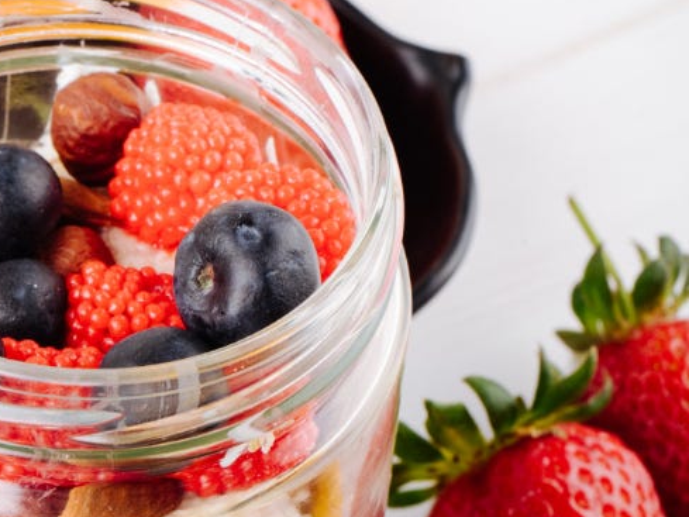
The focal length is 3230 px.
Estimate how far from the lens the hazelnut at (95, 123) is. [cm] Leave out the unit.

39.9

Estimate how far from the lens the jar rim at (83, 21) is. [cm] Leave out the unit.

40.9

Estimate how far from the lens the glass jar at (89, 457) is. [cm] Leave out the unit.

36.0

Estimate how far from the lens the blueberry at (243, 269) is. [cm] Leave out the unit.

36.1

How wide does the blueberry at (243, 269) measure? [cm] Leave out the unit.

1.7

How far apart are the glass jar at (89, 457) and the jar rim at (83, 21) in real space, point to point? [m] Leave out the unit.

0.073

